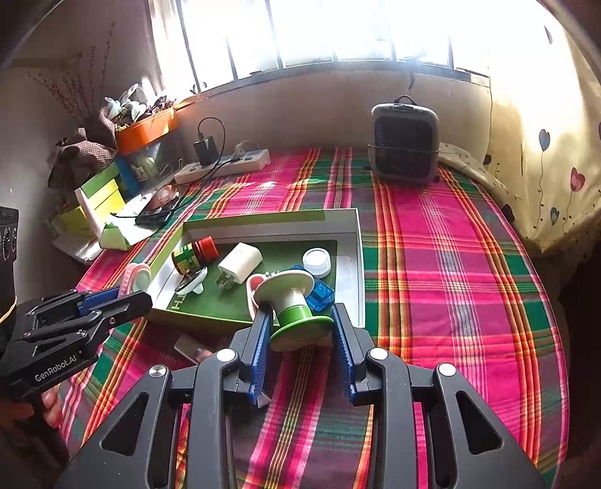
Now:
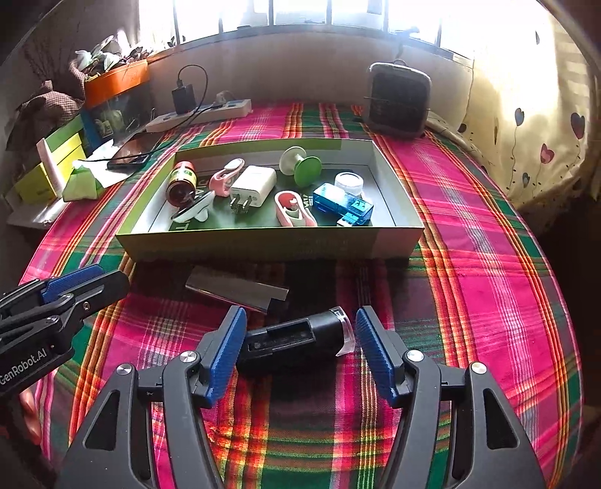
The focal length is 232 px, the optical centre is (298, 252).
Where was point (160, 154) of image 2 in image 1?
[180, 213]
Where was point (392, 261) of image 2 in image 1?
hidden
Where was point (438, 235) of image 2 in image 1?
[407, 319]
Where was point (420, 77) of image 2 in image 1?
[424, 115]
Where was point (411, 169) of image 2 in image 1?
[407, 230]
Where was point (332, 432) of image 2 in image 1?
[246, 473]
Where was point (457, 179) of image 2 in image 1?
[462, 236]
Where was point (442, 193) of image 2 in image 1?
[435, 259]
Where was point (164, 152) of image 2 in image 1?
[185, 210]
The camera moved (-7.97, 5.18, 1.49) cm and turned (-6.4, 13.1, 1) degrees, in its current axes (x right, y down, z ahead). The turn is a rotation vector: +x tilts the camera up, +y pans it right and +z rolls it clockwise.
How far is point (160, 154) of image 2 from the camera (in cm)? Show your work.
Same point in image 1: (180, 213)
Lens distortion: too large to triangulate
Depth ≈ 31.6 cm
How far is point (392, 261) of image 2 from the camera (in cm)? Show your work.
Same point in image 1: hidden, so can't triangulate
Depth ≈ 17.1 cm
